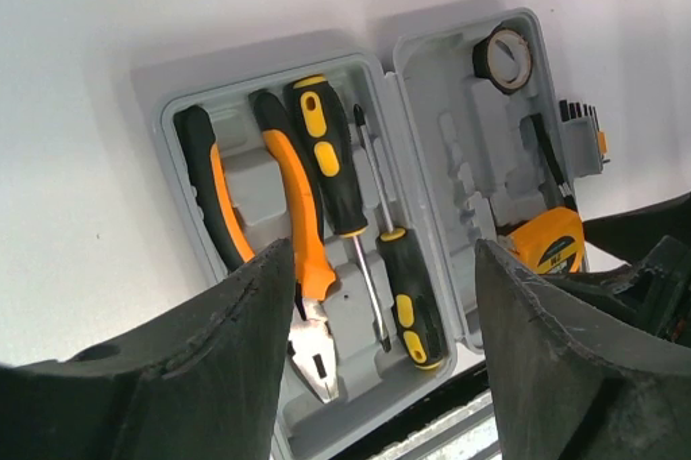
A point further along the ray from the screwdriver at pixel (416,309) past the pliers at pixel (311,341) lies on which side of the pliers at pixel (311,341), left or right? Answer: left
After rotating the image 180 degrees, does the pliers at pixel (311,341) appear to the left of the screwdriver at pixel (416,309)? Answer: no
